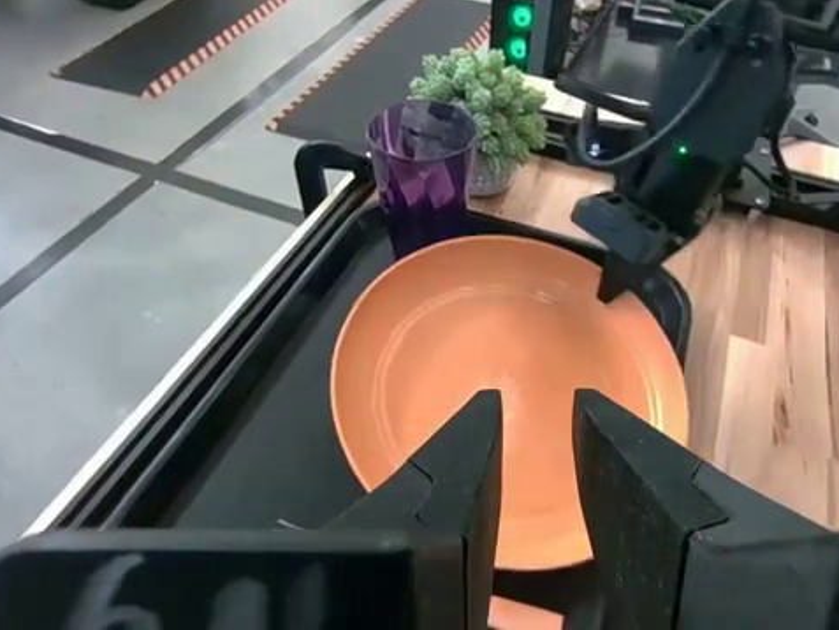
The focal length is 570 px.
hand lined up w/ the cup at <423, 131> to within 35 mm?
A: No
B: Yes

A: No

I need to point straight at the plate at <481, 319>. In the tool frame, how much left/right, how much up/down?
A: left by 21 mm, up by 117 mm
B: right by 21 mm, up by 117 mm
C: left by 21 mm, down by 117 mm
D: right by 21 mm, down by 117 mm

C: left by 21 mm, down by 117 mm

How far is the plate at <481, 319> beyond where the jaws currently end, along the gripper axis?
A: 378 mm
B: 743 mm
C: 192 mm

A: 378 mm

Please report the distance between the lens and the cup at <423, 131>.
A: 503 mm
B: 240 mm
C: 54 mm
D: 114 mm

A: 503 mm

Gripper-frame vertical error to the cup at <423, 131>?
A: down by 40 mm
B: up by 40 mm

B: up by 40 mm

